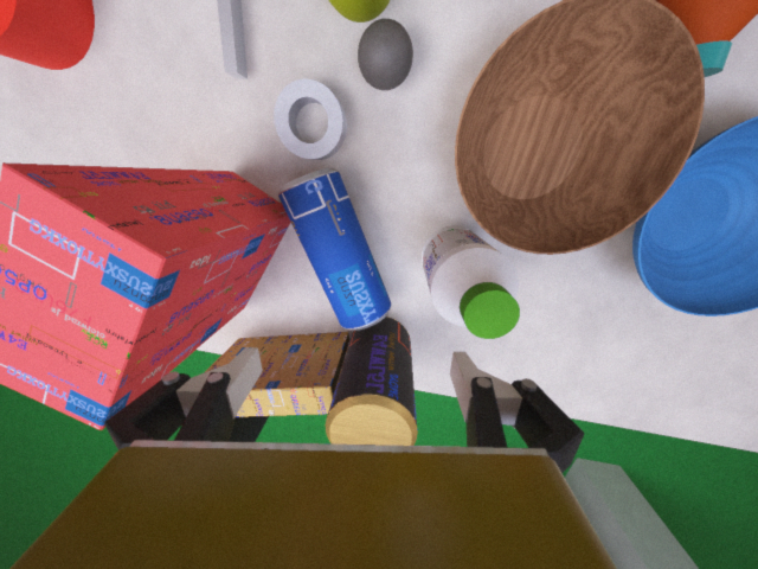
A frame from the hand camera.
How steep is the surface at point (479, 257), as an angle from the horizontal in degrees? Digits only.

57

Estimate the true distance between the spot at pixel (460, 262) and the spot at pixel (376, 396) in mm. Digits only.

104

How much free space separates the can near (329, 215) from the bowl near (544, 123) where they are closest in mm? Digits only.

85

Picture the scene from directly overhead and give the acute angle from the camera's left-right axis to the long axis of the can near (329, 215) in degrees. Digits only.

69

